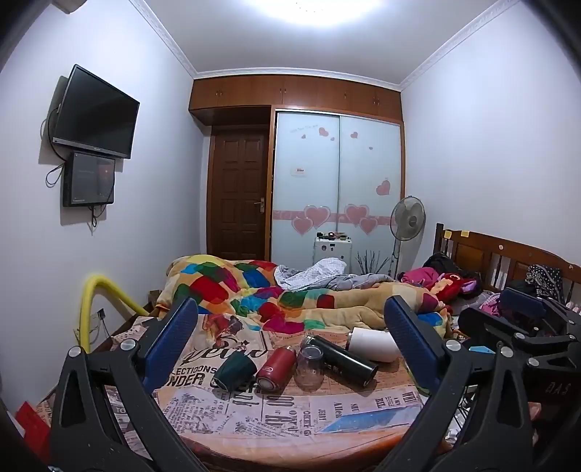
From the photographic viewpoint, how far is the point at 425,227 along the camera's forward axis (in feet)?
6.252

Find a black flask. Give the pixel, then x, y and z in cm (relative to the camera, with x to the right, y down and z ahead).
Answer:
(343, 360), at (12.0, 29.1, 44.4)

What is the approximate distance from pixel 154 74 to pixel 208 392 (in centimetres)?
219.9

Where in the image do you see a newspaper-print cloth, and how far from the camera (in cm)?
[291,410], 35.2 cm

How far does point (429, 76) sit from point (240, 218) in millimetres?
2870

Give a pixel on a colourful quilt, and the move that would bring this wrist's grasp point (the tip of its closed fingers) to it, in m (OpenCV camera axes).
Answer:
[276, 294], offset (-0.072, 0.259, 0.925)

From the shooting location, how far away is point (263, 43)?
60.35 inches

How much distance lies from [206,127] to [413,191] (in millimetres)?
2815

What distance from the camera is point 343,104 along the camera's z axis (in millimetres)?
2171

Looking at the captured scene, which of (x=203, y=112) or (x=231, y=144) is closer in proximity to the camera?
(x=203, y=112)

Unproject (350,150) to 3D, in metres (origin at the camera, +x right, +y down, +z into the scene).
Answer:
(0.652, -0.912, 2.277)

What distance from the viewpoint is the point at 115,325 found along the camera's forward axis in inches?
43.20

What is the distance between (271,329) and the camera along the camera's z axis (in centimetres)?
76.8

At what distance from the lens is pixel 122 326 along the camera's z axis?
3.866 ft

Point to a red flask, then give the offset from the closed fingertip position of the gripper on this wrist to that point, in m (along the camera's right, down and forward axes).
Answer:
(275, 369), offset (-0.034, 0.255, 0.286)

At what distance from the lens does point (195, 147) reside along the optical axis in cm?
257.4

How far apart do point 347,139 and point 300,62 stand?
40.67 inches

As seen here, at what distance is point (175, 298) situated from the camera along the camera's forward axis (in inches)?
34.45

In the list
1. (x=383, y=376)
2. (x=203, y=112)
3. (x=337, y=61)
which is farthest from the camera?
(x=203, y=112)

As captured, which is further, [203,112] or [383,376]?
[203,112]

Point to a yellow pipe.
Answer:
[86,305]

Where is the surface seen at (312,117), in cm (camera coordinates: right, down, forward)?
(23.2, -128.7, 222.8)

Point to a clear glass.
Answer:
(309,367)
